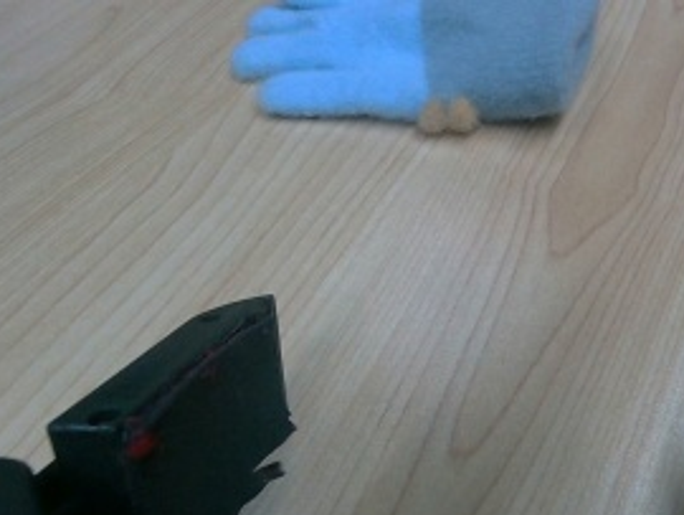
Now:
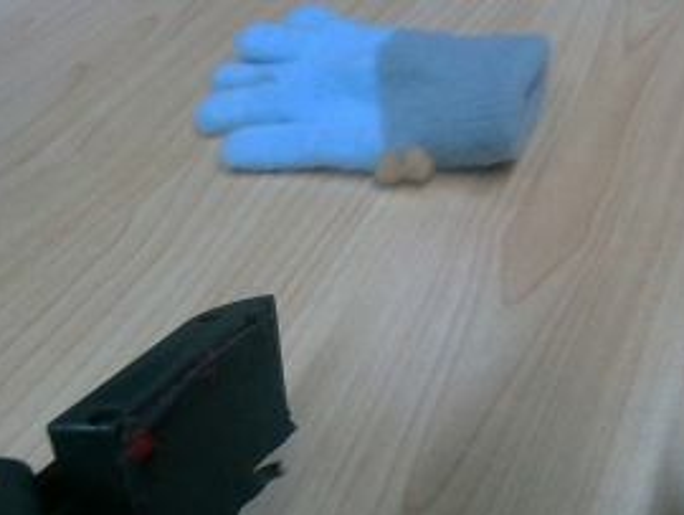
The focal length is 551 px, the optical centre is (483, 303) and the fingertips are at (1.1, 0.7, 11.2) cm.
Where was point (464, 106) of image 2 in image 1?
[513, 56]
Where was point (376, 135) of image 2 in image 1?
[419, 84]
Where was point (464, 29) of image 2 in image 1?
out of view
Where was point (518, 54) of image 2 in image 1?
[569, 4]
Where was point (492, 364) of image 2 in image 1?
[539, 314]
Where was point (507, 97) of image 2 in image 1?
[559, 47]
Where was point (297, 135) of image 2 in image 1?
[338, 82]
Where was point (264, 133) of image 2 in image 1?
[304, 79]
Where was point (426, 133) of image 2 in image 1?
[472, 83]
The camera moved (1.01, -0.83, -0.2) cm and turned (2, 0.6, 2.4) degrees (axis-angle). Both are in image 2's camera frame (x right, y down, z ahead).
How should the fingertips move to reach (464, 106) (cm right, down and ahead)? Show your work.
In image 1: (513, 56)
Lens distortion: small
Without the rotation = (513, 56) rotated by (-2, -0.6, -2.4) degrees = (497, 78)
Disparity in x = 497 − 464 = 33 px
Pixels from centre = 497 − 483 = 14 px
Depth = (focal length × move right − pixels from centre × move ahead) / disparity = (551 × 1.01 − 14 × (-0.2)) / 33 = (556.51 − (-2.8)) / 33 = 559.31 / 33 = 16.9 cm
Right of the camera = (x − centre x) × depth / focal length = (464 − 483) × 16.9 / 551 = -0.6 cm
Down from the camera = (y − centre y) × depth / focal length = (106 − 303) × 16.9 / 551 = -6.0 cm
Offset = (right, down, depth) − fingertips = (-0.6, -6.0, 16.9) − (1.1, 0.7, 11.2) = (-1.7, -6.7, 5.7) cm
Would closing now pinch that exact spot? no
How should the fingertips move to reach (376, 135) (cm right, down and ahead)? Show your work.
In image 1: (419, 84)
Lens distortion: small
Without the rotation = (419, 84) rotated by (-2, -0.6, -2.4) degrees = (405, 109)
Disparity in x = 405 − 376 = 29 px
Pixels from centre = 405 − 483 = -78 px
Depth = (focal length × move right − pixels from centre × move ahead) / disparity = (551 × 1.01 − (-78) × (-0.2)) / 29 = (556.51 − 15.6) / 29 = 540.91 / 29 = 18.7 cm
Right of the camera = (x − centre x) × depth / focal length = (376 − 483) × 18.7 / 551 = -3.6 cm
Down from the camera = (y − centre y) × depth / focal length = (135 − 303) × 18.7 / 551 = -5.7 cm
Offset = (right, down, depth) − fingertips = (-3.6, -5.7, 18.7) − (1.1, 0.7, 11.2) = (-4.7, -6.4, 7.5) cm
Would closing now pinch that exact spot? no
